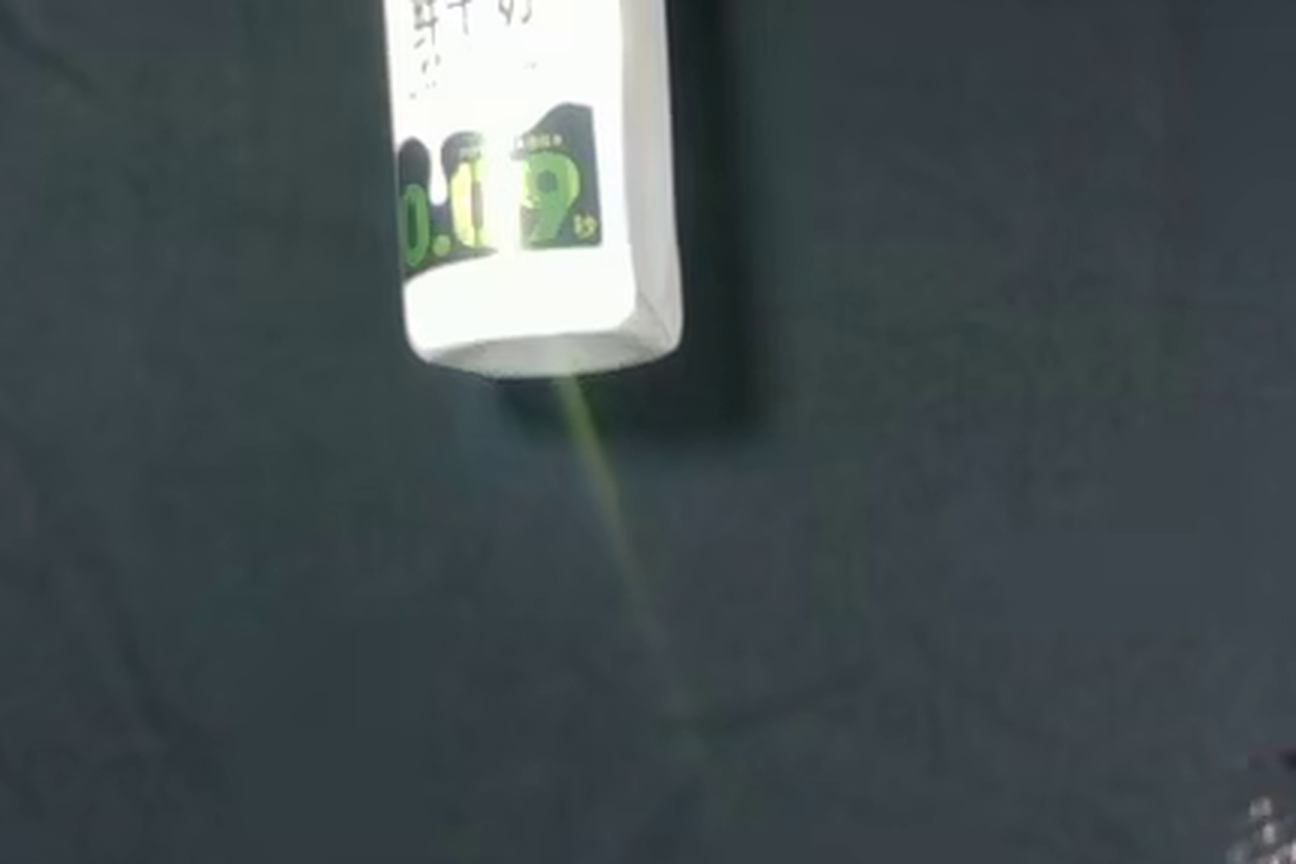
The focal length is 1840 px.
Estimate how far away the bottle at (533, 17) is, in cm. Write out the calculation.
Physical size ~ 5.6 cm
Opposite edges: (383, 27), (664, 10)
Apparent size = sqrt((664 - 383)**2 + (27 - 10)**2) = 282 px
Distance = focal length * physical size / apparent size = 1840 * 5.6 / 282 = 36.5 cm
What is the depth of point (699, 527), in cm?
37.5
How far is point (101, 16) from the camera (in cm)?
40.4
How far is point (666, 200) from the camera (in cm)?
36.2
